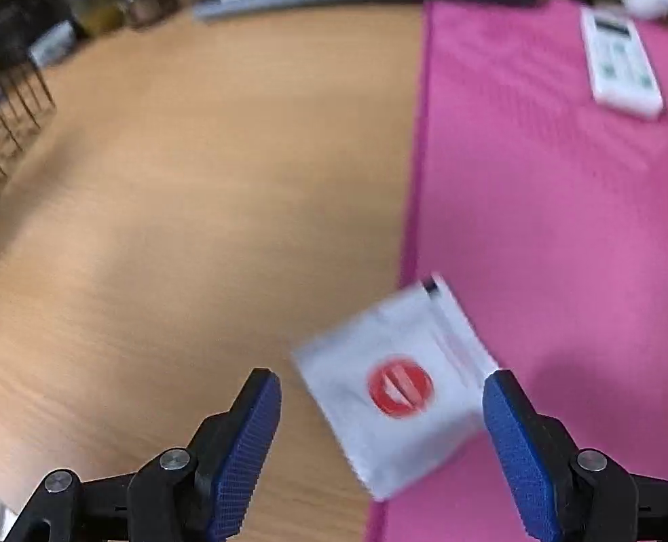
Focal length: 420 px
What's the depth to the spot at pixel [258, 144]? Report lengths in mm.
Approximately 229 mm.
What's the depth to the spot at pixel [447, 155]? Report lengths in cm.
Approximately 19.7 cm.
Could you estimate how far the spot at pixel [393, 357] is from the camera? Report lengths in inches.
Approximately 5.8 in.
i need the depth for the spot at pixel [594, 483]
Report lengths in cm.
Approximately 6.1 cm.
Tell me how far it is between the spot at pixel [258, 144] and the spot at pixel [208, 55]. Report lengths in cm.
Approximately 14.1 cm.
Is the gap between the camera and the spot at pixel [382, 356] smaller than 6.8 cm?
No.
